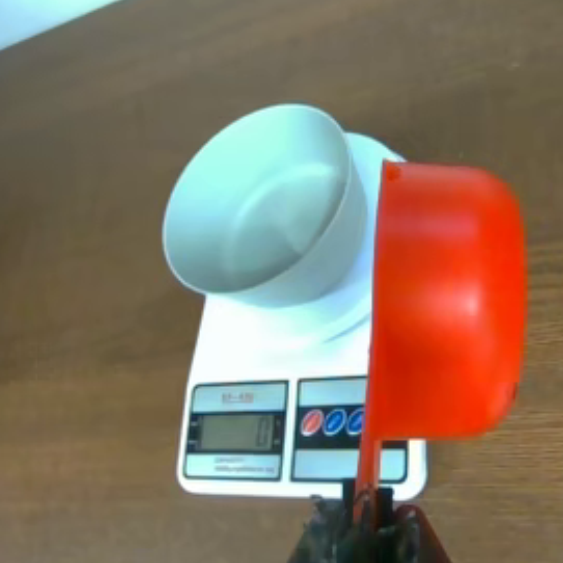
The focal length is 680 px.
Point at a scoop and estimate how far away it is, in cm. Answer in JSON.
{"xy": [449, 256], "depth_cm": 10.7}
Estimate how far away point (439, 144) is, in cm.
44.0
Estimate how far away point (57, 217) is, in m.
0.588
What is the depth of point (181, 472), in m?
0.395
